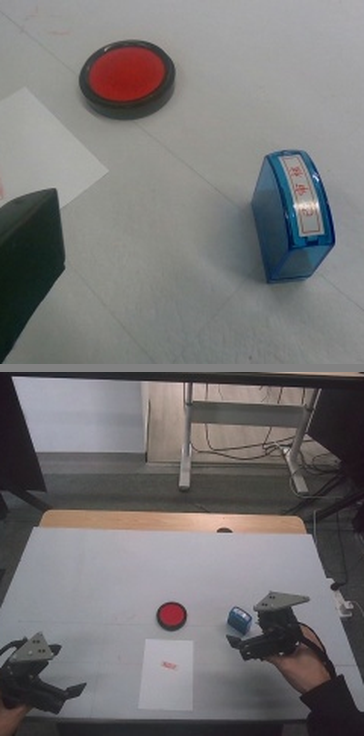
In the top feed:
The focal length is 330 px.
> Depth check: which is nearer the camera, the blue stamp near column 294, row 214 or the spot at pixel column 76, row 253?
the blue stamp near column 294, row 214
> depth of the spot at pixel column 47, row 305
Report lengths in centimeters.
about 17.5 cm
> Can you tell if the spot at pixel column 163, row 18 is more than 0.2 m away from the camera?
yep
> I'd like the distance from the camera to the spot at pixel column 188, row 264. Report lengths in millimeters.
about 182 mm
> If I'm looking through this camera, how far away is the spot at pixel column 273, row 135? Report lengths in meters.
about 0.222 m
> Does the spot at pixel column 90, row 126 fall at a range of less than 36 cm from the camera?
yep
